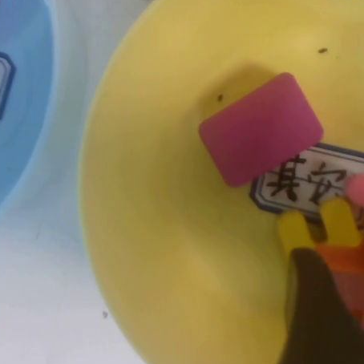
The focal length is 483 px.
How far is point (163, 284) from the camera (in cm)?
14.5
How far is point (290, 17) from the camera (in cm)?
14.0
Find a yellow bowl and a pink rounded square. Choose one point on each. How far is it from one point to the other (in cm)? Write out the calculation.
Yellow bowl: pixel (155, 236), depth ≈ 14.8 cm
Pink rounded square: pixel (261, 128), depth ≈ 14.5 cm
Difference across the image ≈ 4.6 cm
Depth difference = 14.8 - 14.5 = 0.3 cm
Distance = √(difference across the image² + depth difference²) = √(4.6² + 0.3²) = 4.6 cm
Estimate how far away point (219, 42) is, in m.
0.14
